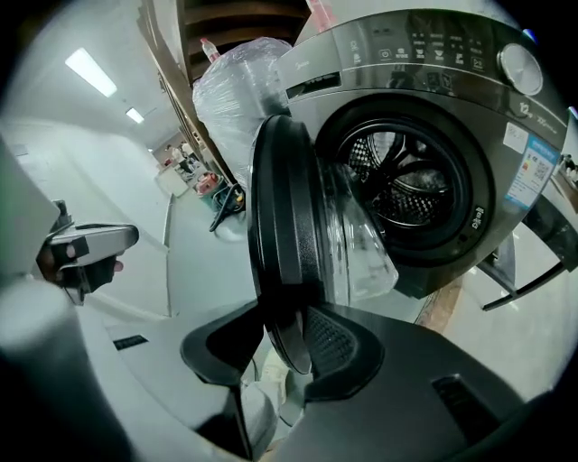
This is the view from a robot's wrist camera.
Q: What depth does the camera see the point at (202, 238) at?
A) 4.4 feet B) 2.1 feet
A: A) 4.4 feet
Q: Give me the depth of the point at (185, 216).
A) 12.8 feet B) 6.2 feet C) 3.0 feet D) 26.5 feet
A: B) 6.2 feet
Q: Judge whether the point at (194, 171) lies more than 30 feet away from the camera.
A) Yes B) No
A: B) No
Q: Is the point at (220, 143) more in the foreground than the point at (211, 247)?
A) Yes B) No
A: A) Yes
Q: Let me check the distance from the point at (185, 216) to the point at (220, 143).
A) 3.3 feet B) 14.7 feet C) 5.4 feet D) 8.9 feet
A: C) 5.4 feet
